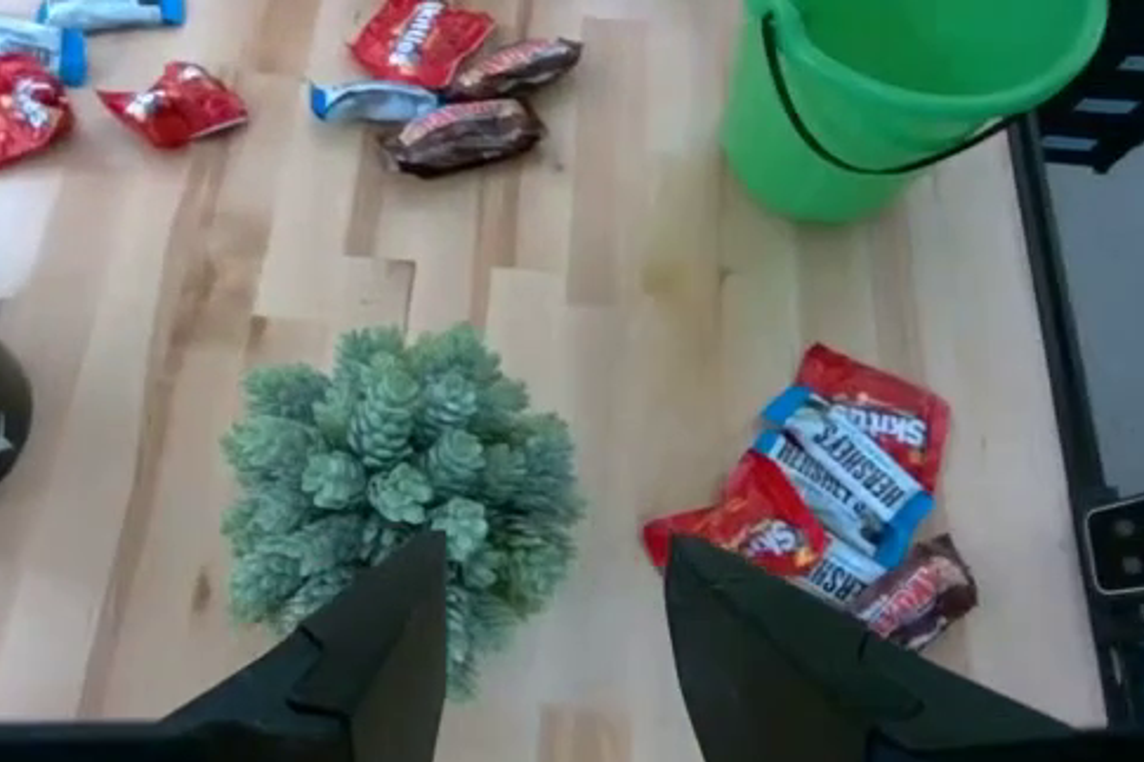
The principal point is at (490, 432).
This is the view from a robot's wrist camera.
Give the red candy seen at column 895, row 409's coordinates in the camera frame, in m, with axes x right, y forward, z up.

[0.218, 0.410, 0.012]

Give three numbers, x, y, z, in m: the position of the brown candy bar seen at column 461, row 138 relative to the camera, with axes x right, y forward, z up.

[-0.017, 0.450, 0.174]

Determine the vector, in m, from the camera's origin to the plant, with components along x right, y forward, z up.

[-0.036, 0.265, -0.006]

